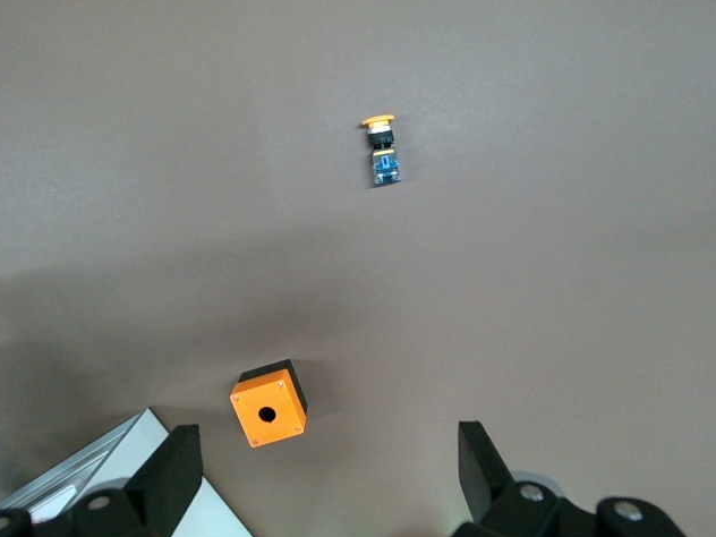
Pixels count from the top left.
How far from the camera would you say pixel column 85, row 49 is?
50 centimeters
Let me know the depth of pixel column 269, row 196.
55 centimeters
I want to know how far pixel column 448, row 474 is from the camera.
64 centimeters
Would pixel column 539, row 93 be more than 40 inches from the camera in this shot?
no
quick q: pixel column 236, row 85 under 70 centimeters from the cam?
yes
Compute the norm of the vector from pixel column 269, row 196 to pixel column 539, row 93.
35 centimeters
